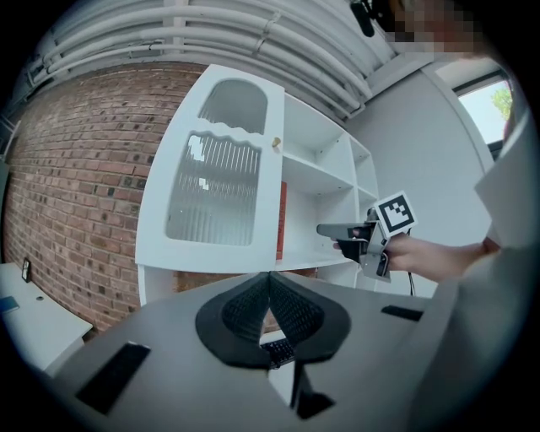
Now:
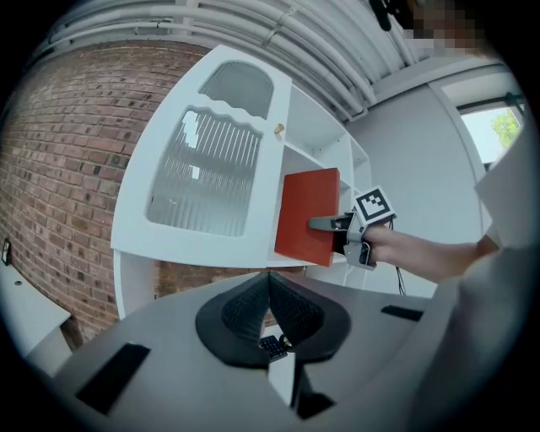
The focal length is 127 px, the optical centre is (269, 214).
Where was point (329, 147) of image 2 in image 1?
[329, 148]
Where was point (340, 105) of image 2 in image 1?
[337, 104]
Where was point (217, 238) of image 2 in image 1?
[228, 248]
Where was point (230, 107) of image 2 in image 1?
[229, 128]
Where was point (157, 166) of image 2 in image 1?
[170, 189]
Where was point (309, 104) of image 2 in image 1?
[304, 110]
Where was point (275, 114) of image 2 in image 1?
[271, 128]
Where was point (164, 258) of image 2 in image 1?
[181, 269]
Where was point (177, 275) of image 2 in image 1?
[194, 283]
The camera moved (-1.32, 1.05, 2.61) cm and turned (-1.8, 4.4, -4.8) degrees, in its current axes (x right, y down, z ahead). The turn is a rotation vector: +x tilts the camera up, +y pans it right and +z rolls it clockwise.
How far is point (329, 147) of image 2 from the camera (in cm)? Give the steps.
In image 1: (329, 148)
Lens distortion: too large to triangulate
Estimated depth ≈ 65.4 cm
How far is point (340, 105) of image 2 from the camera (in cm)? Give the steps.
In image 1: (337, 104)
Lens distortion: too large to triangulate
Estimated depth ≈ 91.4 cm
